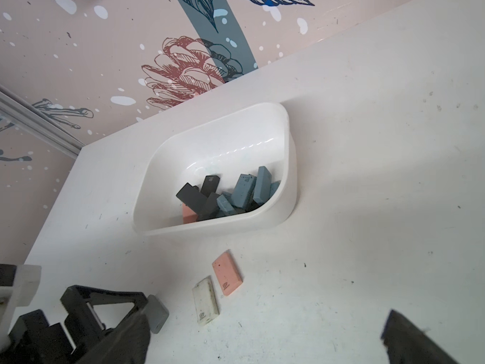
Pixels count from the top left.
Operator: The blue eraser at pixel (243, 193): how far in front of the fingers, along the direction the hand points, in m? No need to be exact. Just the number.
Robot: 0.22
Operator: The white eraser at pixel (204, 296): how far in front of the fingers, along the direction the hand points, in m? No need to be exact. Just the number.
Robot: 0.15
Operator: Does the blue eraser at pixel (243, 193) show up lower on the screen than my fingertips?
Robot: no
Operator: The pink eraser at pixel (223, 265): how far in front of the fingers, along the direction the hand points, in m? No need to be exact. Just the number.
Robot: 0.17
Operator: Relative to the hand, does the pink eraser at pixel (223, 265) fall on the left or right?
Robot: left
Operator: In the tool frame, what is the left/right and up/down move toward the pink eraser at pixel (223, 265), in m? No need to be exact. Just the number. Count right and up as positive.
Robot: [-0.05, -0.13]
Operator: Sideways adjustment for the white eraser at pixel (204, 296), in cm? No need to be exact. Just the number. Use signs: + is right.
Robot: -8
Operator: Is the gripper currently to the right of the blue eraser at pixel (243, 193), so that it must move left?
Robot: yes
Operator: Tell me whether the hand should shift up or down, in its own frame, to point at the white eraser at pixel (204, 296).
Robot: down
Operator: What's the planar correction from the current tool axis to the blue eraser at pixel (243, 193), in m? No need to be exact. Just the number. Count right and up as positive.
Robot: [-0.03, -0.06]
